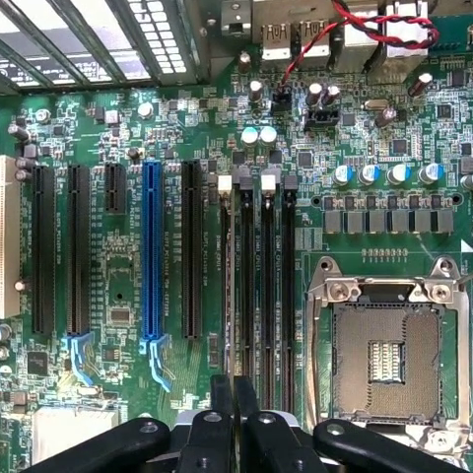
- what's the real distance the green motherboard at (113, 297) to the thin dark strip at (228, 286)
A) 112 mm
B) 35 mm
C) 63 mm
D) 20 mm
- C
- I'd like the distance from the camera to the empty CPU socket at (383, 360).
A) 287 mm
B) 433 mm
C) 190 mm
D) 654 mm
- C
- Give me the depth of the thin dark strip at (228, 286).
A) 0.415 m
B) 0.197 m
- B
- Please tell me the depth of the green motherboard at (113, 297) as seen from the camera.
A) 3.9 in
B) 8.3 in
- B
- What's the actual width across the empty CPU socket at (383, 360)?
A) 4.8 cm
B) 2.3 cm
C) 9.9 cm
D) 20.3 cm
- A
